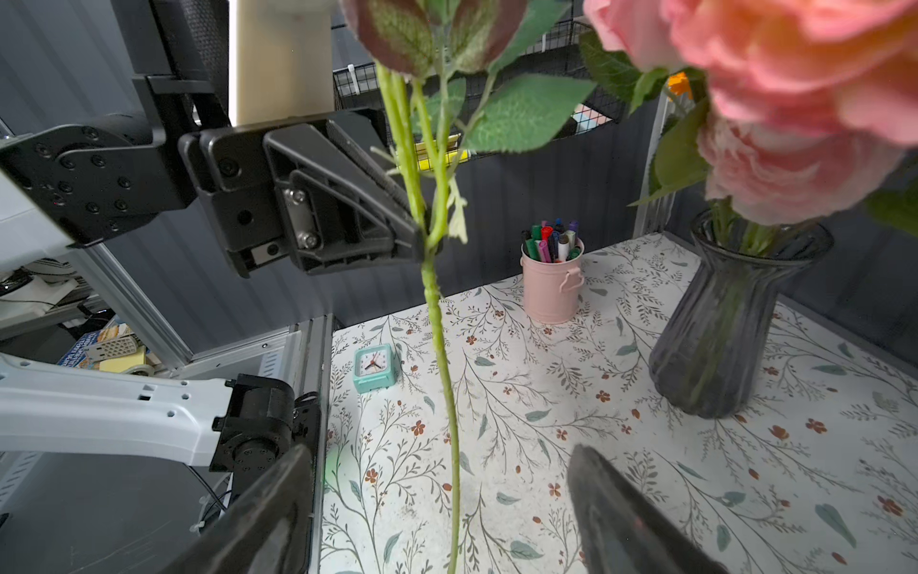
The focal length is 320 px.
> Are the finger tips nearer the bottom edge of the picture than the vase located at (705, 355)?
yes
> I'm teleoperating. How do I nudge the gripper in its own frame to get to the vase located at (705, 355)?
right 27.7 cm, down 13.2 cm and forward 21.4 cm
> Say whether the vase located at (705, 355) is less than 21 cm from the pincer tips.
no
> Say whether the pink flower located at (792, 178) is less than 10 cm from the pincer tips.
no
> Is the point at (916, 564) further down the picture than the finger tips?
yes
